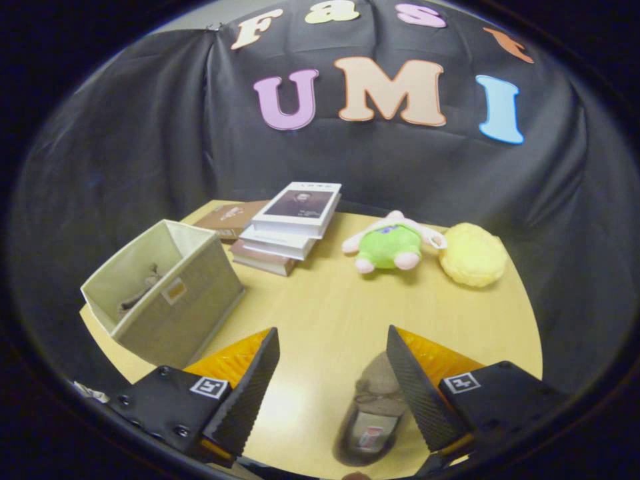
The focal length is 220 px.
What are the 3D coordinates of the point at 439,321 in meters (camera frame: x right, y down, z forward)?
(0.220, 0.173, 0.336)

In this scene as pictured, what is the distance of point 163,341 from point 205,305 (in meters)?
0.118

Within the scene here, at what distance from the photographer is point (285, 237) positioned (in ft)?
1.578

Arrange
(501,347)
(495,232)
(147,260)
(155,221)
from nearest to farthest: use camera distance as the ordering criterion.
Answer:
(501,347), (147,260), (495,232), (155,221)

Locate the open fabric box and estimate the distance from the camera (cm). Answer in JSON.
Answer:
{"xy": [167, 293], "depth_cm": 25.4}

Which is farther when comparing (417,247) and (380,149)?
(380,149)

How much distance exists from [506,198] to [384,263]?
0.605 meters

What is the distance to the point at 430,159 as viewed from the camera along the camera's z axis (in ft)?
2.137

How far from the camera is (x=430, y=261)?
1.569 feet

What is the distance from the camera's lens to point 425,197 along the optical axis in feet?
2.449

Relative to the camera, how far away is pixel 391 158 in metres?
0.717

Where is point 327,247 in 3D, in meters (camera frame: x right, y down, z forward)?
(0.018, 0.020, 0.561)

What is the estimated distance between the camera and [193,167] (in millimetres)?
897

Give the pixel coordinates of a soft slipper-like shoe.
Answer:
[370,417]

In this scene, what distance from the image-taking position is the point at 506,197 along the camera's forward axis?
1.859 feet

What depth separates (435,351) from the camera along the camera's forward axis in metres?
0.094

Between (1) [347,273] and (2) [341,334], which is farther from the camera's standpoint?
(1) [347,273]

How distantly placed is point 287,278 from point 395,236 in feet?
0.833

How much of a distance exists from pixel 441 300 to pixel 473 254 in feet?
0.426
